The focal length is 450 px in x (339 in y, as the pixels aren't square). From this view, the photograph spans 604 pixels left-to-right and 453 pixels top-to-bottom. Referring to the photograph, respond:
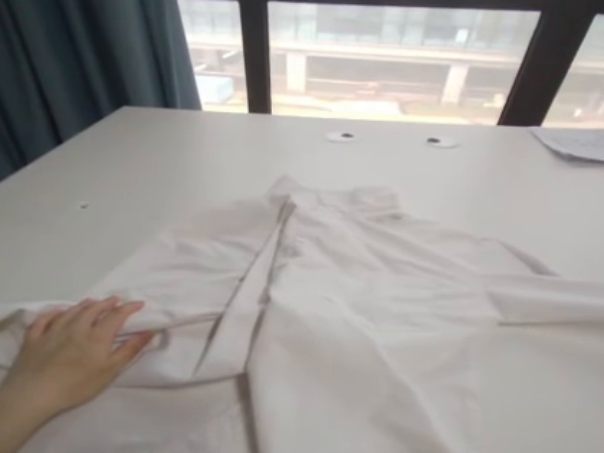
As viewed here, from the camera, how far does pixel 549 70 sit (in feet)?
4.29

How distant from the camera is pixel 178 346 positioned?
0.38 meters

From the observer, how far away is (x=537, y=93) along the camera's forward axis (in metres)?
1.35

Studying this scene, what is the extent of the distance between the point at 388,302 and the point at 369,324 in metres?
0.05

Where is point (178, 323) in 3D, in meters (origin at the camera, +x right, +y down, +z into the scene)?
(-0.113, 0.121, 0.401)

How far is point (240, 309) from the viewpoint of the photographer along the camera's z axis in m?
0.41

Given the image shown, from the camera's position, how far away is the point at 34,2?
117.9 cm

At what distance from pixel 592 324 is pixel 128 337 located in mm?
440

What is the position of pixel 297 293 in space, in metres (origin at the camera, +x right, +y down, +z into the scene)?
(-0.004, 0.087, 0.417)

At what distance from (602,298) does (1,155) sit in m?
1.53

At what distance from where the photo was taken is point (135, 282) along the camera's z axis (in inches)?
18.82

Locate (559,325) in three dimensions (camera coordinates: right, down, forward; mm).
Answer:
(250, 129, 415)

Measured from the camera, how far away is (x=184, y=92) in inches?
52.04

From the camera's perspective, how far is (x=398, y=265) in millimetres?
505

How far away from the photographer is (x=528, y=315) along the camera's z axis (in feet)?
1.39
